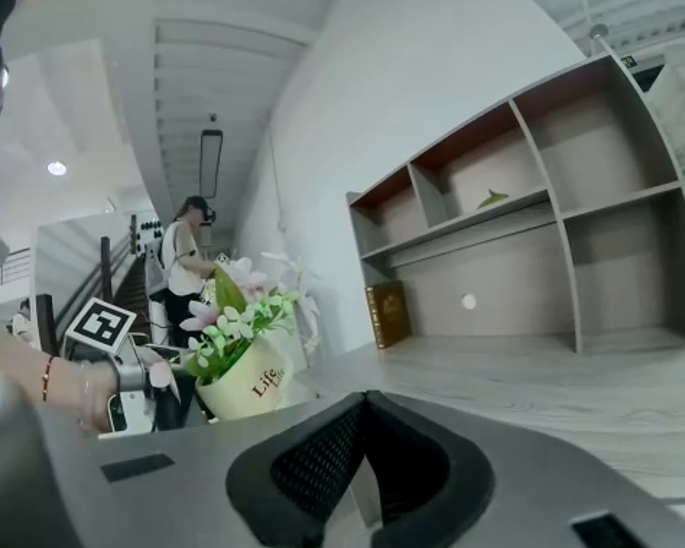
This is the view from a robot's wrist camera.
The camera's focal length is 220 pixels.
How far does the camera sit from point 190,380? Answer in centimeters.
22.9 cm
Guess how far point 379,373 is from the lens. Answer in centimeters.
51.9 cm
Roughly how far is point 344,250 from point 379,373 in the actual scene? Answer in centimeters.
73.2 cm
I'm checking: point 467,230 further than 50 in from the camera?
No
